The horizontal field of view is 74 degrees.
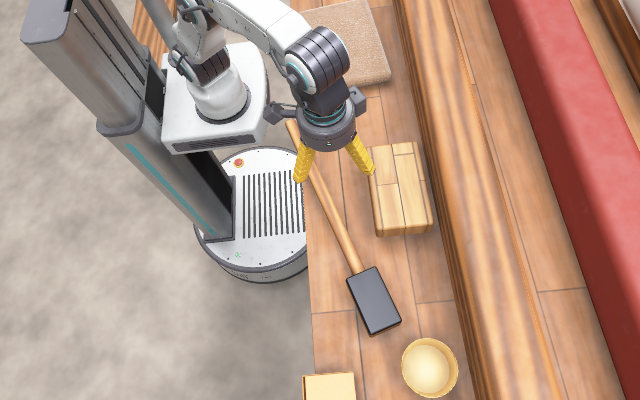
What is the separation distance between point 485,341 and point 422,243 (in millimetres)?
282

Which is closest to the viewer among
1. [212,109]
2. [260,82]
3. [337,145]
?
[337,145]

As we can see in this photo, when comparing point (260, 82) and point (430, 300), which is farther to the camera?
point (260, 82)

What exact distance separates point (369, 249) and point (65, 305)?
159.9cm

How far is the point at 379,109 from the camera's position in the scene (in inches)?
45.29

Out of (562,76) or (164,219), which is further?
(164,219)

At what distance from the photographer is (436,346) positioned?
34.46 inches

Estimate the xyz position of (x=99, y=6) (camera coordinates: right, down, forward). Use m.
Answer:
(-0.465, -0.408, 0.897)

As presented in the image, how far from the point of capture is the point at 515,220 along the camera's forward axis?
983 mm

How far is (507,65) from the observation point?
1.167m

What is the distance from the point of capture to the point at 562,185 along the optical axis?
3.090ft

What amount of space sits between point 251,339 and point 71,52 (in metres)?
1.302

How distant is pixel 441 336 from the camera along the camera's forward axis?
89.5 cm

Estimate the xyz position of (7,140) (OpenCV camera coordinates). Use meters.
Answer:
(-1.722, -0.328, 2.342)

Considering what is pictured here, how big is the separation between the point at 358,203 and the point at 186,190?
0.569m

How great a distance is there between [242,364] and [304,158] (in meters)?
1.315

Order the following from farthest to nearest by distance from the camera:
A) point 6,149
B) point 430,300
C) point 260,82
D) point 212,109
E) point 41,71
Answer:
point 41,71, point 6,149, point 260,82, point 212,109, point 430,300

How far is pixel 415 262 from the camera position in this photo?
96.7 cm

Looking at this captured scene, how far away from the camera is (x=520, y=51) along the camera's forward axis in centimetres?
107.4

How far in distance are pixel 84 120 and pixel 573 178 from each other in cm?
237.0

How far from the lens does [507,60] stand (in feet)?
3.852

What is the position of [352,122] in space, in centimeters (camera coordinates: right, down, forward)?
(4.7, -11.2, 61.6)

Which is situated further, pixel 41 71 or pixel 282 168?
pixel 41 71
